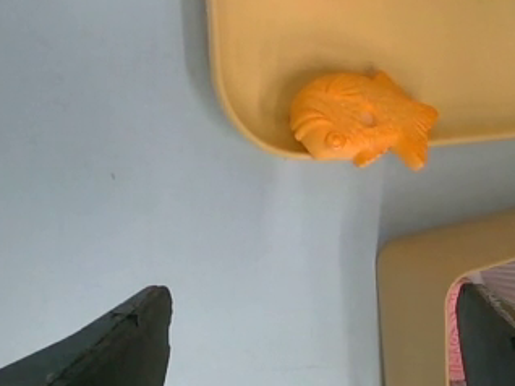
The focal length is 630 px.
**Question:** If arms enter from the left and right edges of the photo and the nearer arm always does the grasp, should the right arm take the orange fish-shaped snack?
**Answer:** Yes.

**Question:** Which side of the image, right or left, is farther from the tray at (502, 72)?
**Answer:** Left.

